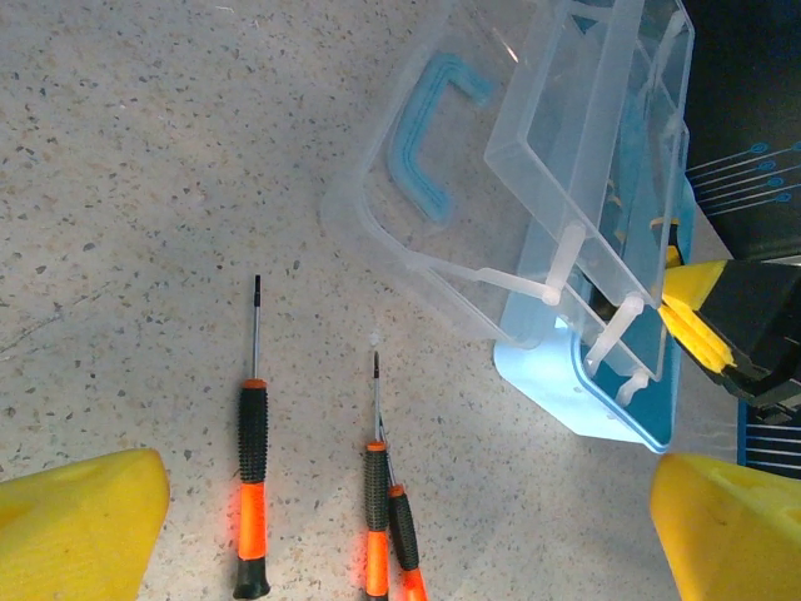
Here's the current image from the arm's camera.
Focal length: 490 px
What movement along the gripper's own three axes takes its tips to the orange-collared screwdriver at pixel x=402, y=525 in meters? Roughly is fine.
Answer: left 0.00, down 0.16 and forward 0.12
